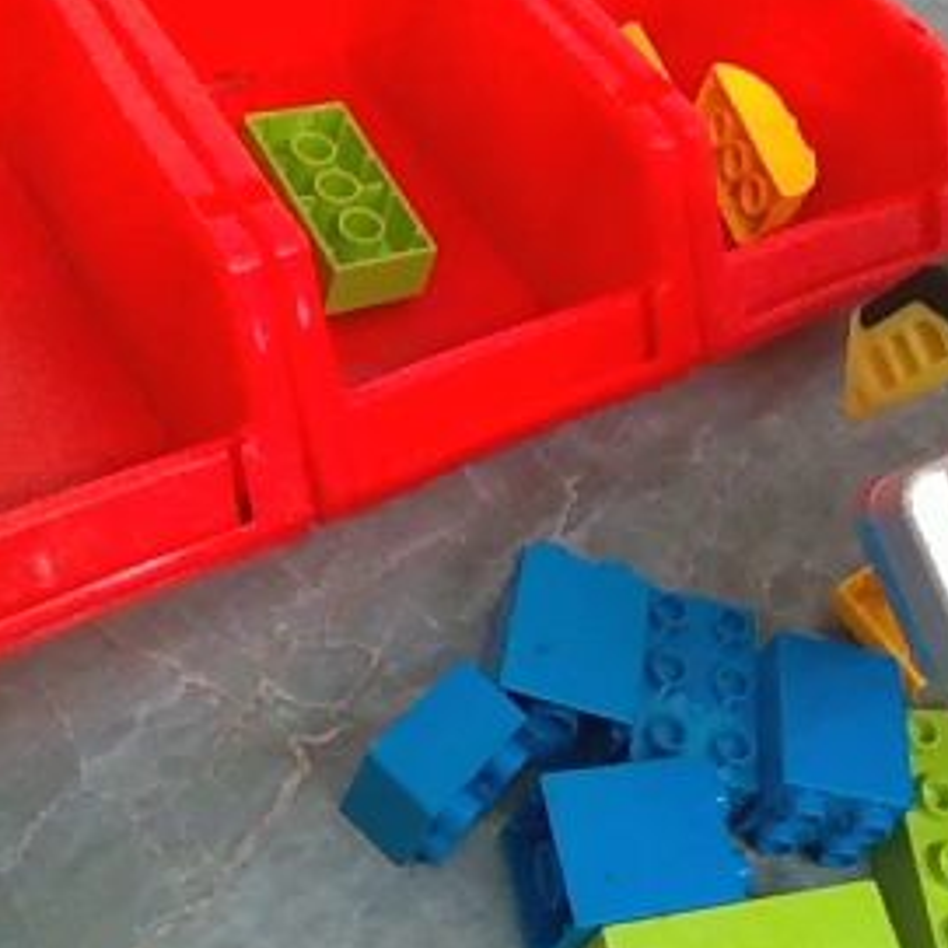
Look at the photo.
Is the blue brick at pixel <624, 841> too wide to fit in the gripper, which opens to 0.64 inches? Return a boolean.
True
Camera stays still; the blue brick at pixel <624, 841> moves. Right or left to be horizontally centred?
left
